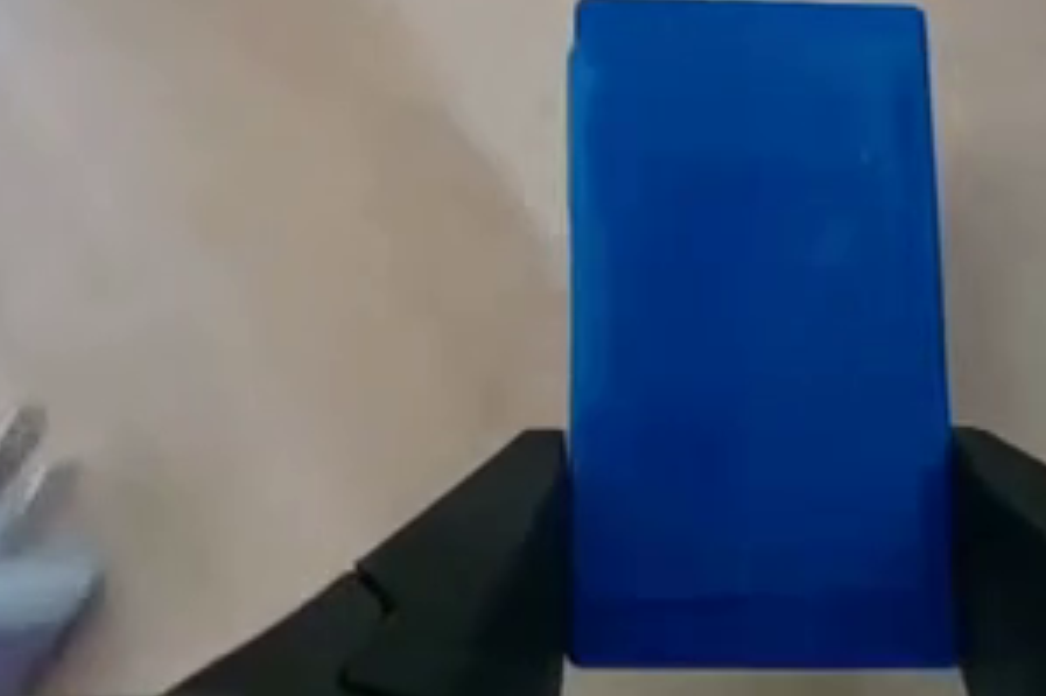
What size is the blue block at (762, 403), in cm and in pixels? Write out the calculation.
Physical span ≈ 6.1 cm
Edges: (762, 5), (762, 666)
Span in the image = 666 - 5 = 661 px
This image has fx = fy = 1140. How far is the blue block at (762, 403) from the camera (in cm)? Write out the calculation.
Depth = focal length · physical span / span in the image = 1140 · 6.1 / 661 = 10.5 cm
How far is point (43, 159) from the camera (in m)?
0.215
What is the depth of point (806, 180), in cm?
10.6
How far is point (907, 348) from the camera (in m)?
0.102
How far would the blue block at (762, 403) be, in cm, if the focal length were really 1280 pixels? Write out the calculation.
Depth = focal length · physical span / span in the image = 1280 · 6.1 / 661 = 11.8 cm
